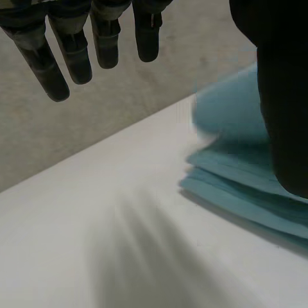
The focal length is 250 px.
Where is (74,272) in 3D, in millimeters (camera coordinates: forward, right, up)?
(282, -90, -135)

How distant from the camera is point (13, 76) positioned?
1.890 ft

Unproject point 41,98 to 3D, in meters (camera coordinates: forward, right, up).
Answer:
(0.609, -0.272, 0.134)

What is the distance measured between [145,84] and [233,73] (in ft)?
0.97

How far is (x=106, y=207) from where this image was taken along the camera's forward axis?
1.253 feet

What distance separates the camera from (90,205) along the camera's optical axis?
40.6 centimetres

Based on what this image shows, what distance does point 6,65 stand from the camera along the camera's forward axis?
56.5 cm

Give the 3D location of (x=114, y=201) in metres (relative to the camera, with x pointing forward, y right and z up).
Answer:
(0.391, -0.061, -0.073)

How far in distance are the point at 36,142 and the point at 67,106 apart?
11.8 centimetres

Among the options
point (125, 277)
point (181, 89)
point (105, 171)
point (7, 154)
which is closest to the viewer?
point (125, 277)

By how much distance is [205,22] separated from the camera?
2.339 feet

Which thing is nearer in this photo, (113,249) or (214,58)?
(113,249)

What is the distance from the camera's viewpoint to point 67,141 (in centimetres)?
65.8

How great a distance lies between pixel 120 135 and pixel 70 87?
171 millimetres

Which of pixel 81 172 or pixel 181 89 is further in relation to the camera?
pixel 181 89

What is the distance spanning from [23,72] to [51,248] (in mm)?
430

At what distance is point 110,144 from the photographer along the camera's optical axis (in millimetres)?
637

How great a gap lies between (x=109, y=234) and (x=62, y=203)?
6.59 inches

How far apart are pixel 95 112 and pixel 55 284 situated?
1.533 ft

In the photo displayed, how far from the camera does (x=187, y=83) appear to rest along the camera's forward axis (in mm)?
741

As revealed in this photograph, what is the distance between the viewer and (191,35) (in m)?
0.71

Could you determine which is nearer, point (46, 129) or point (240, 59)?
point (46, 129)

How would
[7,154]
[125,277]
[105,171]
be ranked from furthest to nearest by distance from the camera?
1. [7,154]
2. [105,171]
3. [125,277]
